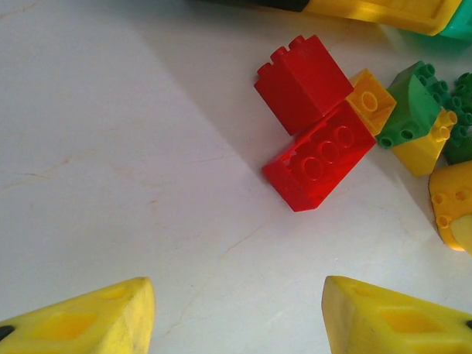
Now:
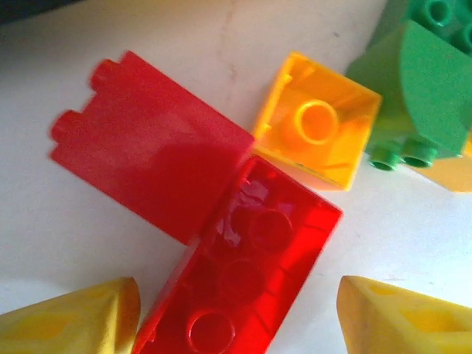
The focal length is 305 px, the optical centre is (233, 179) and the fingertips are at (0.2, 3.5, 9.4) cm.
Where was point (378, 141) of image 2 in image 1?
[388, 127]
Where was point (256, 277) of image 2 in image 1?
[335, 153]
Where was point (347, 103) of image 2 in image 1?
[382, 101]
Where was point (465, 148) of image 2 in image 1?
[429, 135]
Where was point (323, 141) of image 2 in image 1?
[371, 110]
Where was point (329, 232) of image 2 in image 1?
[368, 149]
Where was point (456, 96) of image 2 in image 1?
[428, 110]
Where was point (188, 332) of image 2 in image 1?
[302, 164]
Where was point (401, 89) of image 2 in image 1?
[407, 97]
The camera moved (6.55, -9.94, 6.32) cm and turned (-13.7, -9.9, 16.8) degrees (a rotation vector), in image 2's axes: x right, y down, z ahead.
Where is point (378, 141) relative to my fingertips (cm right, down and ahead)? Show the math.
In image 1: (388, 127)
Lens distortion: small
With the camera's turn undone = (388, 127) rotated by (13.7, 9.9, -16.8) degrees = (442, -26)
Disparity in y = -26 - 141 = -167 px
Pixels from centre = -26 - 179 = -205 px
Depth = (focal length · move down - pixels from centre · move ahead) / disparity = (305 · (-9.94) - (-205) · 6.32) / (-167) = (-3031.7 - (-1295.6)) / (-167) = -1736.1 / (-167) = 10.4 cm
Right of the camera = (x - centre x) · depth / focal length = (378 - 233) · 10.4 / 305 = 4.9 cm
Down from the camera = (y - centre y) · depth / focal length = (141 - 179) · 10.4 / 305 = -1.3 cm
Offset = (right, down, depth) - fingertips = (4.9, -1.3, 10.4) - (0.2, 3.5, 9.4) = (4.7, -4.8, 1.0) cm
Between the fingers? no
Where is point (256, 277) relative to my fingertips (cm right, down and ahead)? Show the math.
In image 1: (335, 153)
Lens distortion: small
With the camera's turn undone = (335, 153) rotated by (13.7, 9.9, -16.8) degrees = (381, 30)
Disparity in y = 30 - 277 = -247 px
Pixels from centre = 30 - 179 = -149 px
Depth = (focal length · move down - pixels from centre · move ahead) / disparity = (305 · (-9.94) - (-149) · 6.32) / (-247) = (-3031.7 - (-941.68)) / (-247) = -2090.02 / (-247) = 8.5 cm
Right of the camera = (x - centre x) · depth / focal length = (256 - 233) · 8.5 / 305 = 0.6 cm
Down from the camera = (y - centre y) · depth / focal length = (277 - 179) · 8.5 / 305 = 2.7 cm
Offset = (right, down, depth) - fingertips = (0.6, 2.7, 8.5) - (0.2, 3.5, 9.4) = (0.4, -0.8, -0.9) cm
Between the fingers? maybe
